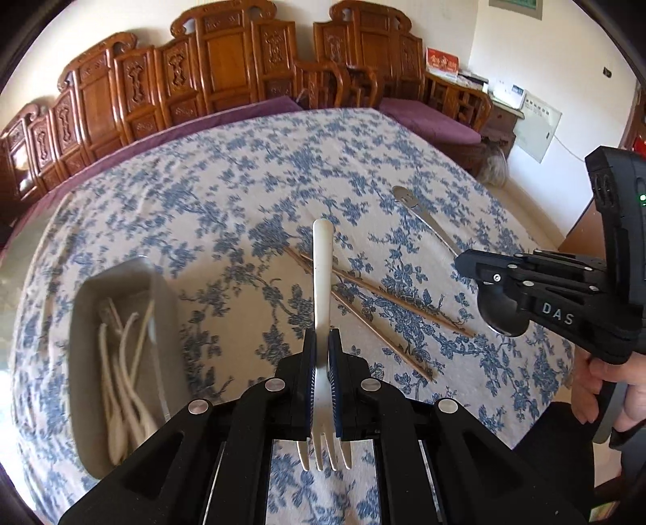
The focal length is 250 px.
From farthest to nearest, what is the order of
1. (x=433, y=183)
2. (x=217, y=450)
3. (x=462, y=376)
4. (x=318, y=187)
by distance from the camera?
1. (x=433, y=183)
2. (x=318, y=187)
3. (x=462, y=376)
4. (x=217, y=450)

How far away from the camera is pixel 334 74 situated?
666mm

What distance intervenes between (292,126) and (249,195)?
29.6cm

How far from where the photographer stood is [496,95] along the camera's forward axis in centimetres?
107.0

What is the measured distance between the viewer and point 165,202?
0.341 metres

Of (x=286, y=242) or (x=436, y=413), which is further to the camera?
(x=286, y=242)

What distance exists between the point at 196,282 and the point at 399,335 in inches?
8.84

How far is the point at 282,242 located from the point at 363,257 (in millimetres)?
97

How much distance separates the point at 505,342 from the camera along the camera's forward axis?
8.66 inches

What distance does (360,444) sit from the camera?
0.168 meters

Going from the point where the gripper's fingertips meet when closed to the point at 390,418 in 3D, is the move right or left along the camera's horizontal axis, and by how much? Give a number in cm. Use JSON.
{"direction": "right", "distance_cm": 2.1}

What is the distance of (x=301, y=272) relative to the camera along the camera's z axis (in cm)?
26.7

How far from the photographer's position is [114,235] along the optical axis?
29.6 centimetres

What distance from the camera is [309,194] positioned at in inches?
13.74

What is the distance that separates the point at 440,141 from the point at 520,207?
0.997 m

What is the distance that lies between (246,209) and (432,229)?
10.22 inches

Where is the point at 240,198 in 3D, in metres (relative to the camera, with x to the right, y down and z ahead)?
(-0.122, -0.112, 0.340)

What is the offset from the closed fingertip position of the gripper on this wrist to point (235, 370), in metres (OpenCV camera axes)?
(-0.078, 0.051, 0.071)

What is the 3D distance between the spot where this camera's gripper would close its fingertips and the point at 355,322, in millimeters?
110

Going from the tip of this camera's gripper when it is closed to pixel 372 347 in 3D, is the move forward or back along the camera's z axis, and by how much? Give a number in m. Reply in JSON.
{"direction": "forward", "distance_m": 0.090}

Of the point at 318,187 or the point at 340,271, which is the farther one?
the point at 318,187

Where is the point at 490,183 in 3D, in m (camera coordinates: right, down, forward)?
(1.189, -0.645, 1.377)

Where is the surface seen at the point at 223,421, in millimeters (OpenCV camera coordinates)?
(-33, 50, 69)

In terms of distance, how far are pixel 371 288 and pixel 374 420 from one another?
191mm

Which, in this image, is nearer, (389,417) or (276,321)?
(389,417)

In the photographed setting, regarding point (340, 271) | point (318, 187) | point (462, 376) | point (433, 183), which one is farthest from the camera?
point (433, 183)

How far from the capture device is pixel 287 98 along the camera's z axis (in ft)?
3.231
